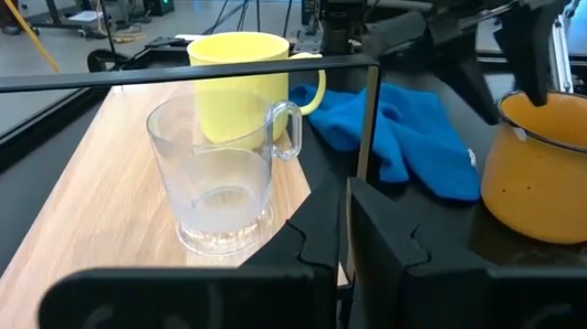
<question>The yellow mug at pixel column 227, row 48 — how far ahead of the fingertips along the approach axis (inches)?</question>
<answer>The along-axis distance from the fingertips to the yellow mug at pixel column 227, row 48 works out to 9.2 inches.</answer>
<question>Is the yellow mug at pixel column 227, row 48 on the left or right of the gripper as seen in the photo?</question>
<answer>With the gripper as reference, the yellow mug at pixel column 227, row 48 sits to the left.</answer>
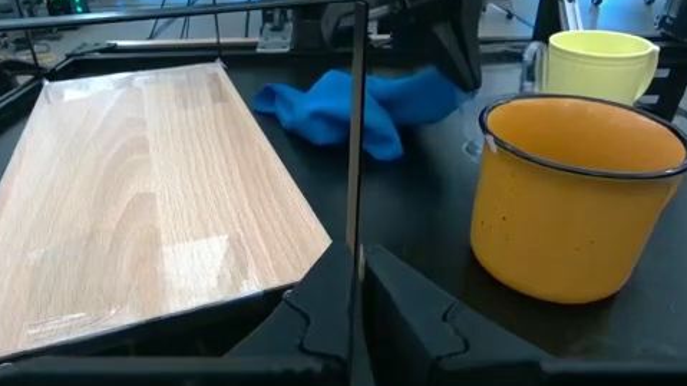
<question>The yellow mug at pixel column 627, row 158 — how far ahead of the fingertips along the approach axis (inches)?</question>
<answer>The along-axis distance from the fingertips to the yellow mug at pixel column 627, row 158 works out to 7.0 inches.</answer>
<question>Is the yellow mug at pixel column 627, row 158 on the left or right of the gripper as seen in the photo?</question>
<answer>With the gripper as reference, the yellow mug at pixel column 627, row 158 sits to the right.</answer>
